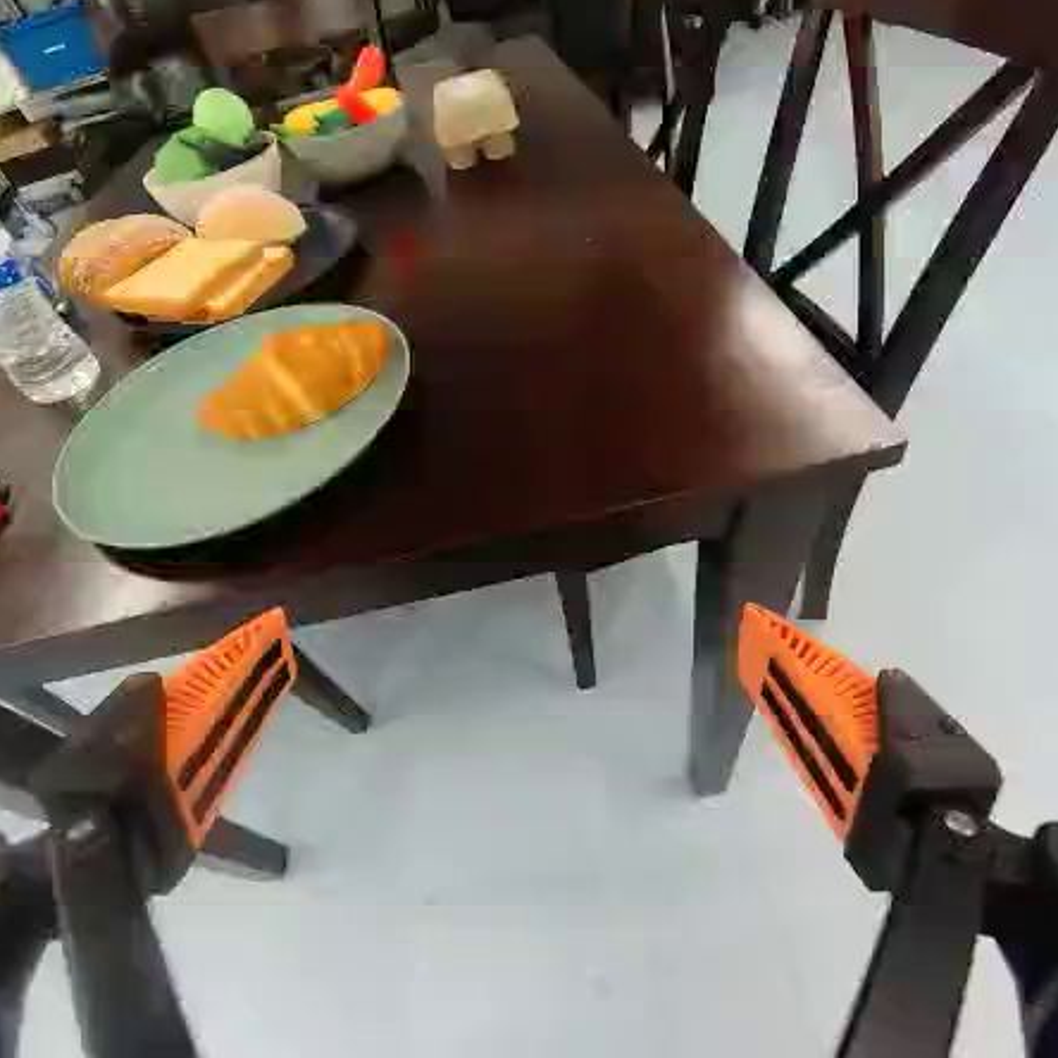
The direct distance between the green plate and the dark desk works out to 33.5 cm.
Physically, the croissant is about 13.5 cm in length.
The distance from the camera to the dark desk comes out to 41.6 cm.
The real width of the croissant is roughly 5.9 cm.
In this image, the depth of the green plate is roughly 38.0 cm.
